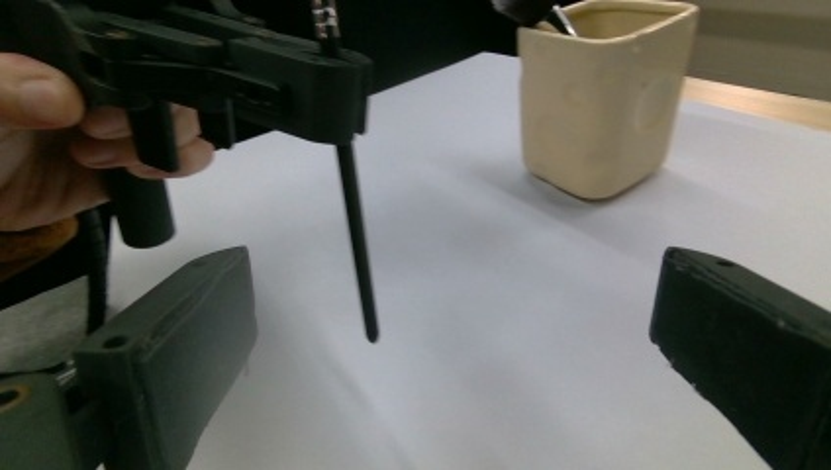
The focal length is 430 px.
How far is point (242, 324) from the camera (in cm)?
8.3
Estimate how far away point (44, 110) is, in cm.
12.6
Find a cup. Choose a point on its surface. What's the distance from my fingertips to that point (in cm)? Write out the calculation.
Where the fingertips would meet: at (448, 259), depth ≈ 11.2 cm
Cup: at (600, 81), depth ≈ 23.4 cm
Ahead = object depth − fingertip depth = 23.4 − 11.2 = 12.2 cm
Right of the fingertips ≈ 9.4 cm
Down from the fingertips ≈ -9.1 cm
Total distance = √(ahead² + right² + down²) = √(12.2² + 9.4² + (-9.1)²) = 17.9 cm
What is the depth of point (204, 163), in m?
0.20
